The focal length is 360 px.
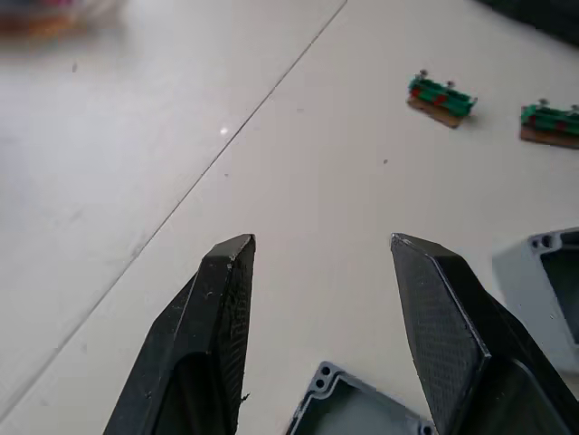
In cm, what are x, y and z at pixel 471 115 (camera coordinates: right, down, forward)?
(13.1, -7.2, 25.7)

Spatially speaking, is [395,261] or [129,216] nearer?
[395,261]

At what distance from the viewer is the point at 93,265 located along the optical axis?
217 millimetres

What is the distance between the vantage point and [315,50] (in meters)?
0.28

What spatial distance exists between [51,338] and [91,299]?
28mm

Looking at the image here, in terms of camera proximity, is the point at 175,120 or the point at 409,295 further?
the point at 175,120

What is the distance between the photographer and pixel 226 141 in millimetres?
250

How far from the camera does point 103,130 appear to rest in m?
0.25

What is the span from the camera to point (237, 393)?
2.86 inches

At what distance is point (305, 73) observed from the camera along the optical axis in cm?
26.9

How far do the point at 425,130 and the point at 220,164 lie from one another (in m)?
0.14

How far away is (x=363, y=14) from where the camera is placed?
0.29 meters

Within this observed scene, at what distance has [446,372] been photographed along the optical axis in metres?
0.07

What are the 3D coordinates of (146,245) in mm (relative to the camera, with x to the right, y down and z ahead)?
(-90, 18, 224)

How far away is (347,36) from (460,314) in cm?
27.1

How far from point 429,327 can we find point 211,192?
18.6 cm

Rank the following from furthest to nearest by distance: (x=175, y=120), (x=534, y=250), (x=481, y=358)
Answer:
(x=175, y=120) > (x=534, y=250) > (x=481, y=358)

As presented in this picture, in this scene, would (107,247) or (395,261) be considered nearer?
(395,261)

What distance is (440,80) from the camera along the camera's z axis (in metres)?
0.27

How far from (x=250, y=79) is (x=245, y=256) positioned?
0.706 ft

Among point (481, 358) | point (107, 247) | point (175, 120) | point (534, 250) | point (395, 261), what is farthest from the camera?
point (175, 120)

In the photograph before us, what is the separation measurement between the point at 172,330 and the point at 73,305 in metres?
0.18

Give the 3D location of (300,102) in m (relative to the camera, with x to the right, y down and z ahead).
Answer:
(0.008, -0.082, 0.260)
